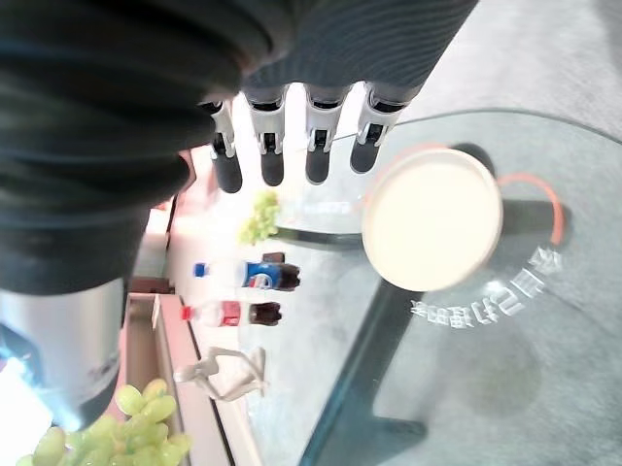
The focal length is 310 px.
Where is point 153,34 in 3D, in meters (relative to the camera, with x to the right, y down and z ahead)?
(-0.020, -0.030, 0.042)

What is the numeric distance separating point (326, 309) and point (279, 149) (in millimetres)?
477

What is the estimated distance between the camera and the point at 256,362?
760mm

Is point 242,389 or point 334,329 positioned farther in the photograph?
point 242,389

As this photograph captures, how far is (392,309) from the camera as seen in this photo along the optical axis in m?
0.473

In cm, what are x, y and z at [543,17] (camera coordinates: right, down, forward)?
(54.3, -51.1, 66.2)

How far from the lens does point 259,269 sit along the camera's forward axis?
2.056 ft

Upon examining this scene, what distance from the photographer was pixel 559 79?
63.2cm

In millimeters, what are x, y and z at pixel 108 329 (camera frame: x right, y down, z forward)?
(-37, 16, 60)

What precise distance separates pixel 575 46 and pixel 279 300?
83.1cm

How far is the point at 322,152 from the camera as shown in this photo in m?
0.181

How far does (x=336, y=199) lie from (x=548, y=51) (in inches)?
22.04

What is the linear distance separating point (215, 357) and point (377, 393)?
0.379m

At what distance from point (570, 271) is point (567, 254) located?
17 millimetres

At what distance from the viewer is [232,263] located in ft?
2.057

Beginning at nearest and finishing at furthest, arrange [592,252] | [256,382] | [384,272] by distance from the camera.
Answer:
[592,252], [384,272], [256,382]

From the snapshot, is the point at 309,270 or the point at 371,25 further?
the point at 309,270

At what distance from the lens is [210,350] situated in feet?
2.418

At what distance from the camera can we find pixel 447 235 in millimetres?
379

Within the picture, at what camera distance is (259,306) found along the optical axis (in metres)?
0.714

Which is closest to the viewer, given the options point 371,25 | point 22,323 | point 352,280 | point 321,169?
point 22,323

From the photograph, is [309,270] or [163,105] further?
[309,270]

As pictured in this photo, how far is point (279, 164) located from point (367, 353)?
1.388 feet
